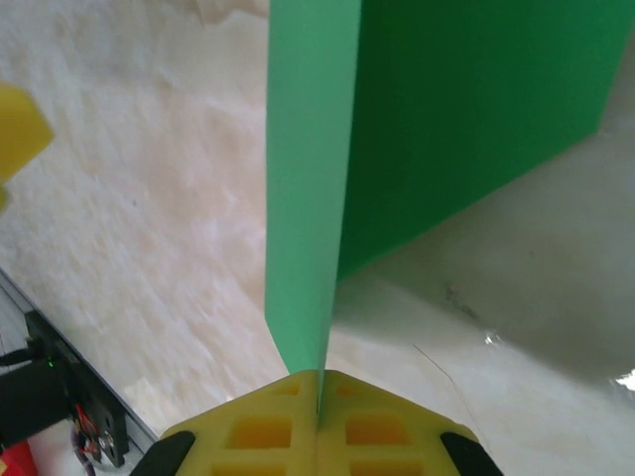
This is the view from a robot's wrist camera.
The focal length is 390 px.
The lateral and vertical move bringing the gripper in line with the thin bright green paper sheet at x=470, y=91 is 3.6cm right and 6.4cm up.
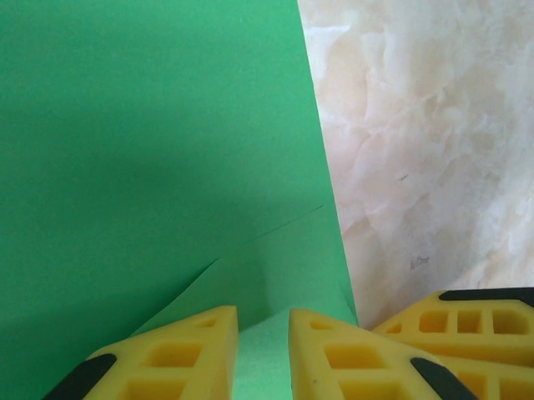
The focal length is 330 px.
The lateral and vertical move bringing the gripper in line with the thin bright green paper sheet at x=162, y=152 is 2.4cm left and 4.9cm up.
